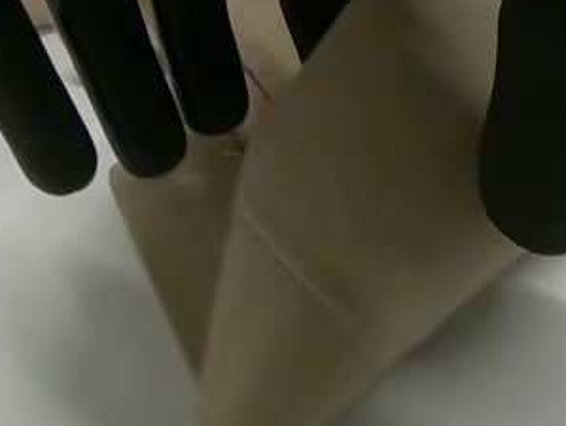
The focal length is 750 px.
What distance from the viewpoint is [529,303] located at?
14.6cm

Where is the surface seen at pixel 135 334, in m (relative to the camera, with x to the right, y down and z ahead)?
(-0.034, 0.028, 0.169)

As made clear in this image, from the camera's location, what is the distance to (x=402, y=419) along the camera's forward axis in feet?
0.441

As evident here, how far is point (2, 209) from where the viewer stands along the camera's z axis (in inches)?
8.86

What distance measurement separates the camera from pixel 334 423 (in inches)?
5.48

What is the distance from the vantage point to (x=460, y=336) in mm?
145

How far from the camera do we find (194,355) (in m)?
0.160

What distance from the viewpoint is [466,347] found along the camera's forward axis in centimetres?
14.3

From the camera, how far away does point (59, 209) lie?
214 mm

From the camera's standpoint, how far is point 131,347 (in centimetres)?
16.7

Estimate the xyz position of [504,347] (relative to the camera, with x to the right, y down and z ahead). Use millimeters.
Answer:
(42, 25, 139)
